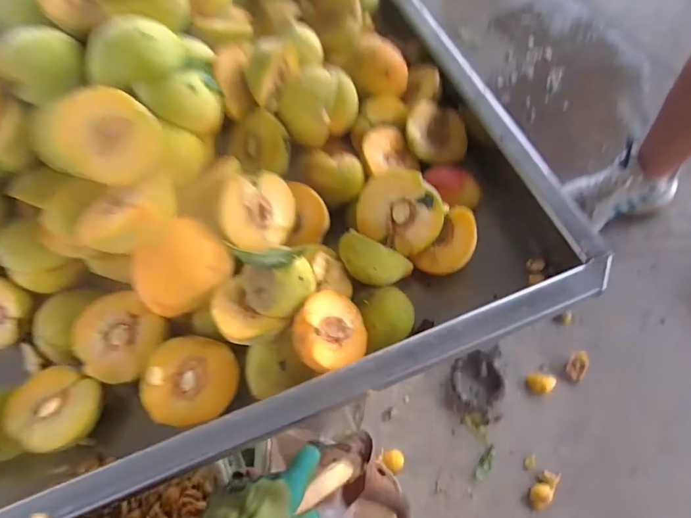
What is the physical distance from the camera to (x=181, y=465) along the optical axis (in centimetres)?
30.5

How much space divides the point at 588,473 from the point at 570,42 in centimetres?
97.1

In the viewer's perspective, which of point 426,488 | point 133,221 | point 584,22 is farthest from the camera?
point 584,22

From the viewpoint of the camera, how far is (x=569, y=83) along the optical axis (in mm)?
1093

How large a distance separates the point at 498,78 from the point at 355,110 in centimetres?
83.6

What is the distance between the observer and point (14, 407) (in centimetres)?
34.8

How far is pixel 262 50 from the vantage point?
378 millimetres

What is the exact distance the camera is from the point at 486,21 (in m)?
1.227

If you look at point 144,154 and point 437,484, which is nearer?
point 144,154

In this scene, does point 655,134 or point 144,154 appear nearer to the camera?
point 144,154

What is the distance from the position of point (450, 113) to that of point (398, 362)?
25.2cm

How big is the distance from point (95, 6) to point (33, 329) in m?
0.272

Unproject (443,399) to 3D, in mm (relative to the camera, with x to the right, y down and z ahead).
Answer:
(155, 221, 730)

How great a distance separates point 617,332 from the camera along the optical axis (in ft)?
2.504

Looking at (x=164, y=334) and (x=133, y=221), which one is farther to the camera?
(x=164, y=334)

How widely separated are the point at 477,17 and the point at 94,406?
1.269 meters

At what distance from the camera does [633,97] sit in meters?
1.004

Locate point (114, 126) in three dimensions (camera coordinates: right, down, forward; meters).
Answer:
(-0.150, -0.086, 0.315)

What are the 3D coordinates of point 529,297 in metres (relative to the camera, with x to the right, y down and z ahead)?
(0.130, 0.027, 0.323)

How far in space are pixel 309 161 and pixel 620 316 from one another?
655 millimetres

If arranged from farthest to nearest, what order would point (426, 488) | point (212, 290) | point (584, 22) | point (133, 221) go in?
point (584, 22), point (426, 488), point (212, 290), point (133, 221)

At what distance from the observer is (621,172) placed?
79.3 cm

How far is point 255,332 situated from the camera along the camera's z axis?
0.325 m
